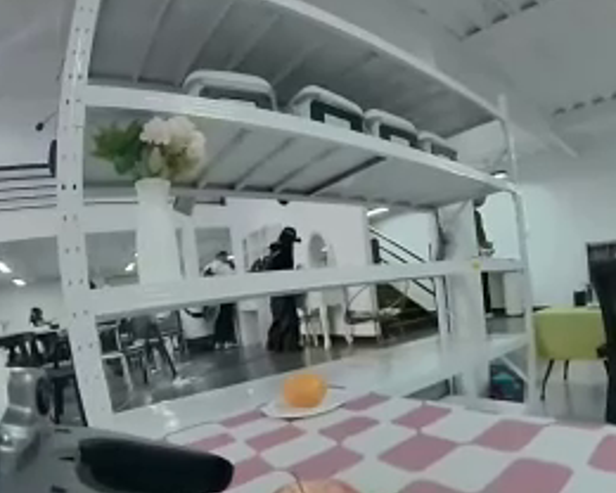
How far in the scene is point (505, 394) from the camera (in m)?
1.86

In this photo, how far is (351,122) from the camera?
1.32 m

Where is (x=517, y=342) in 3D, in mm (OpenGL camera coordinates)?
(1063, -466, -1568)

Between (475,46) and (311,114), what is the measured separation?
232.5 centimetres

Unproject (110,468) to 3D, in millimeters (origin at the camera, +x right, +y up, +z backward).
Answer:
(-117, -114, -172)

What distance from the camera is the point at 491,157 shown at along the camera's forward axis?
4.32m

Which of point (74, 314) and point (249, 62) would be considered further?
point (249, 62)

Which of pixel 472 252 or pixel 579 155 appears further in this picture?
pixel 579 155

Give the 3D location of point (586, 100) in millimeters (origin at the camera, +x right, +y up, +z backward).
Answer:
(3020, 1868, -3310)

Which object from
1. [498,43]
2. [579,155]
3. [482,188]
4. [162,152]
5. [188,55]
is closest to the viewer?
[162,152]

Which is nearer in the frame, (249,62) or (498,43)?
(249,62)

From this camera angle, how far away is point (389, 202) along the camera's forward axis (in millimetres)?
1942

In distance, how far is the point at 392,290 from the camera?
412.6 centimetres

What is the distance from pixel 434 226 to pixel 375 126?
98.9 centimetres

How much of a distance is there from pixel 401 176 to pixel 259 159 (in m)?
0.59

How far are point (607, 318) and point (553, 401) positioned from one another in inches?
60.50

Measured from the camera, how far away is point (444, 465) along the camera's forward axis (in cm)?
30.3

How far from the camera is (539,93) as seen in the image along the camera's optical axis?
332.4 centimetres

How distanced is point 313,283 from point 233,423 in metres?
0.44

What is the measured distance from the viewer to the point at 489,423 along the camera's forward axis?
0.38m

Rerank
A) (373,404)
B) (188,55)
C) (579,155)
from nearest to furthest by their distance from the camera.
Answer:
(373,404), (188,55), (579,155)

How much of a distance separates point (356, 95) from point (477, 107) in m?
0.63

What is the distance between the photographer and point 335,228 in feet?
14.24
